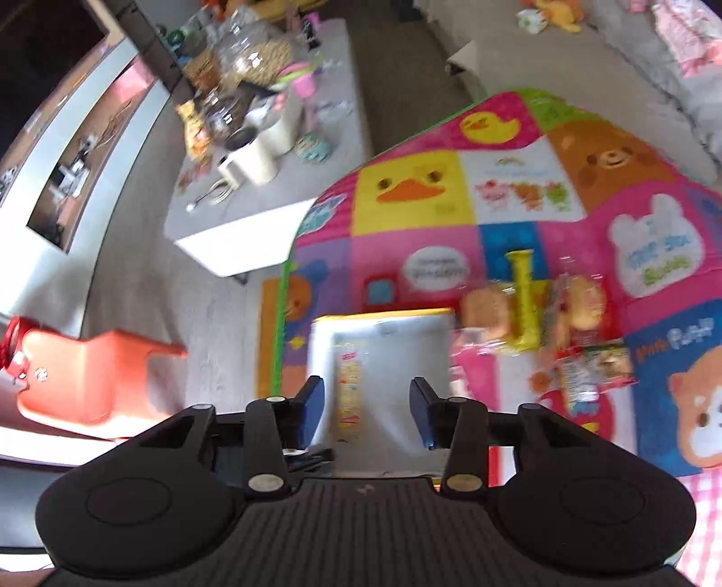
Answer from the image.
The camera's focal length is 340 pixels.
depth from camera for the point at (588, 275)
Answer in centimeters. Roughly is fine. 40 cm
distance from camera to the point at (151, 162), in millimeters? 1718 mm
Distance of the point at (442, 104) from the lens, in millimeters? 1280 mm
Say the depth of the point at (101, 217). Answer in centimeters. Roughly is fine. 153 cm
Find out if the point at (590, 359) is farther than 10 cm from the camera yep
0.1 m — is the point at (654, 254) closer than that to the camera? nope
